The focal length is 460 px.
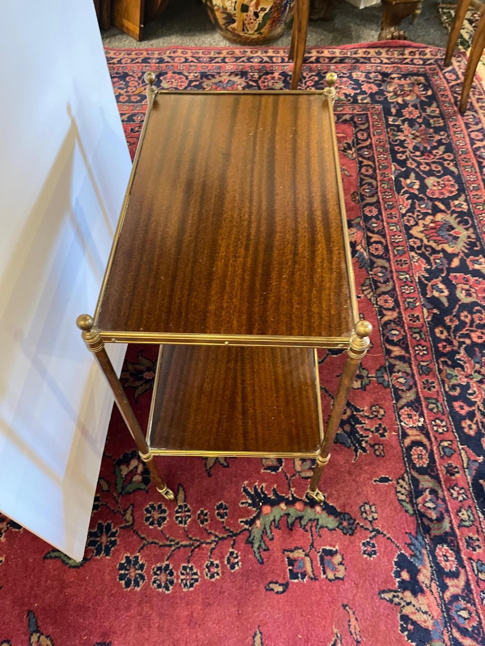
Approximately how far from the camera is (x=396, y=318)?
47.3 inches

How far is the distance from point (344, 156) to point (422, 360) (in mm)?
800

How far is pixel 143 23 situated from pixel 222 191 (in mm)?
1725

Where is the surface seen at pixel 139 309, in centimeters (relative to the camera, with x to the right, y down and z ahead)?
(-14, -2, 62)

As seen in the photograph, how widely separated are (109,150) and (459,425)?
99 cm

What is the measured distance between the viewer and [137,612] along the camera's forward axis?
829 millimetres

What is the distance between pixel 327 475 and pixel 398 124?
1319 millimetres

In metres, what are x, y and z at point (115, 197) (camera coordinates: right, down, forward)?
(-0.30, -0.29, 1.08)

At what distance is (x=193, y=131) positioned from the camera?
0.85 m

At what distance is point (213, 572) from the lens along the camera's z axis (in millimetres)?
865

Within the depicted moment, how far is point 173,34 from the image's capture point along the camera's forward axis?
208 cm

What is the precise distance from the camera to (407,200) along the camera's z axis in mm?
1460

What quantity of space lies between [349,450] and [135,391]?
50cm

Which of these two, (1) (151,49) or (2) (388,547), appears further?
(1) (151,49)

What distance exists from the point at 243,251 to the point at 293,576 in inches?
24.0

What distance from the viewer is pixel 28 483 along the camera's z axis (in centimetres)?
66

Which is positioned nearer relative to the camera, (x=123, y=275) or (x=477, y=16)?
(x=123, y=275)

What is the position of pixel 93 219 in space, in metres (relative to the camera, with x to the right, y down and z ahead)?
(-0.30, -0.21, 0.93)

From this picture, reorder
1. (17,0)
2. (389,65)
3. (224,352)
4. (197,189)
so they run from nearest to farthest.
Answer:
(17,0) < (197,189) < (224,352) < (389,65)

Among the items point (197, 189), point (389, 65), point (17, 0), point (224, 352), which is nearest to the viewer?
point (17, 0)

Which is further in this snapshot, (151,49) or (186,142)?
(151,49)

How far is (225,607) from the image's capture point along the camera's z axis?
83 cm

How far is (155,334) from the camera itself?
23.4 inches
